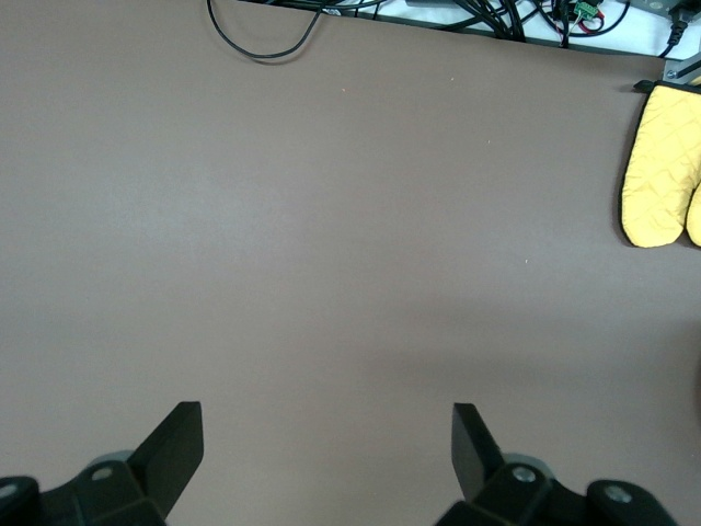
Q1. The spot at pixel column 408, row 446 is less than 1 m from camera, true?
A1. yes

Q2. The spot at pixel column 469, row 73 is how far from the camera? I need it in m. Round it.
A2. Looks like 0.60 m.

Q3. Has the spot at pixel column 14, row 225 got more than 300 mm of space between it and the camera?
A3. yes

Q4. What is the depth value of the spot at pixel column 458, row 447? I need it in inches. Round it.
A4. 6 in.

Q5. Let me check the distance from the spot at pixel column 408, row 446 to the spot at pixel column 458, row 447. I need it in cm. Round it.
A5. Straight line: 50 cm.

